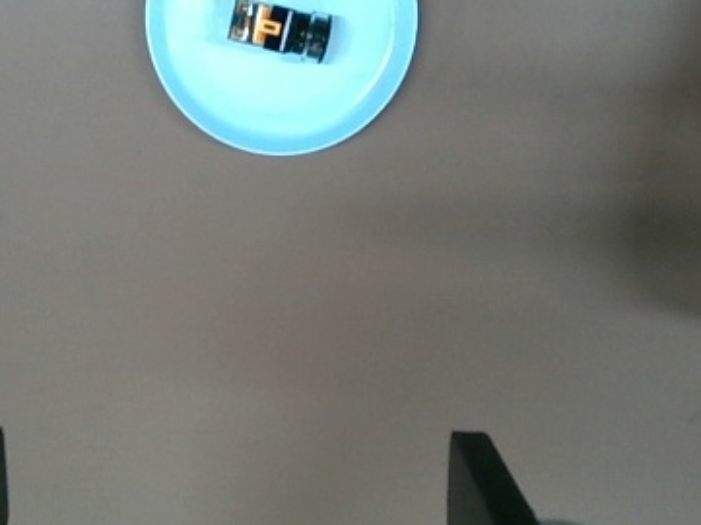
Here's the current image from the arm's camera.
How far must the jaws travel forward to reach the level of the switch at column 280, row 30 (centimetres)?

34.6 cm

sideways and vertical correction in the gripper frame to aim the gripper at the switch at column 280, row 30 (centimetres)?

1.4 cm to the right, then 13.6 cm up

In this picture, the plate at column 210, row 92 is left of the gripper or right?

left

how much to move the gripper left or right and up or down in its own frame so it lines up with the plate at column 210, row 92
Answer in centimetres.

3.6 cm to the left, then 9.7 cm up

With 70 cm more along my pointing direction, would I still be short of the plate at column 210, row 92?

no

